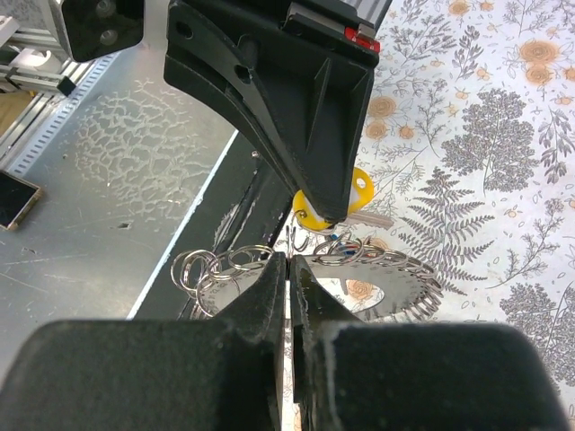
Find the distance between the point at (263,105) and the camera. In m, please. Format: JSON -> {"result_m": 0.161}
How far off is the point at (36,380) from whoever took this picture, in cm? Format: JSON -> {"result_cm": 3.1}
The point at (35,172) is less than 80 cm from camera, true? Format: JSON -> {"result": true}
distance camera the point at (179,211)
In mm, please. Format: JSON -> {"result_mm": 483}
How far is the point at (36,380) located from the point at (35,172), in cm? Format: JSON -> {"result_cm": 69.4}
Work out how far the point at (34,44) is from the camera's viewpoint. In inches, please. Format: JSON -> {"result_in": 29.1}
